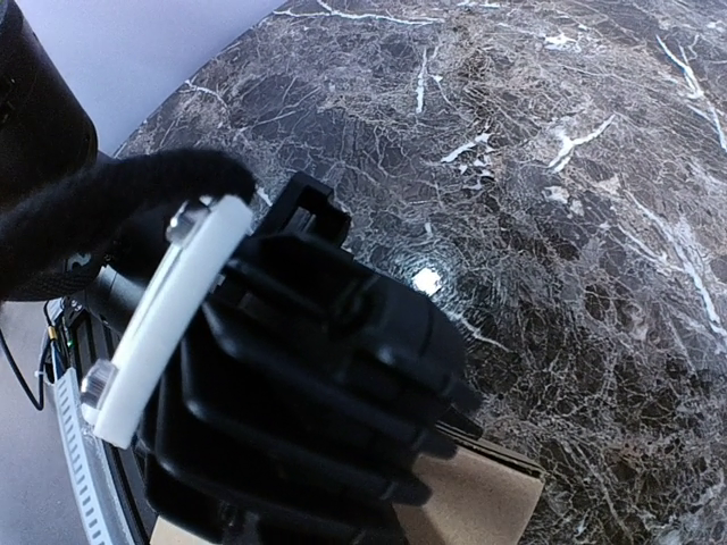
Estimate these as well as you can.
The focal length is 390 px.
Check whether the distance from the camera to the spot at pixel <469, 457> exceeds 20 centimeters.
no
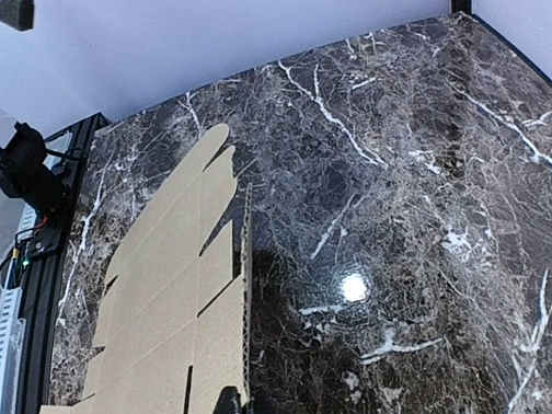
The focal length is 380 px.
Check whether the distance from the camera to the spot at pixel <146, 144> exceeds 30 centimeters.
yes
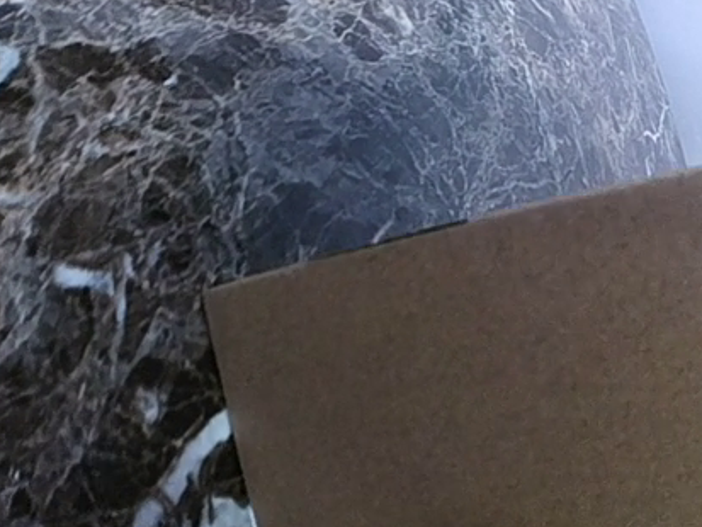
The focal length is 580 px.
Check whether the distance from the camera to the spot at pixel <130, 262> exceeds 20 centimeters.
no
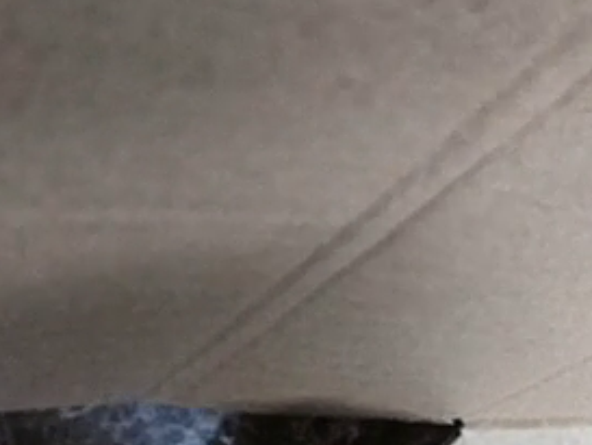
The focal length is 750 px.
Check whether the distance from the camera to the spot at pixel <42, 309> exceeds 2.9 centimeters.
yes
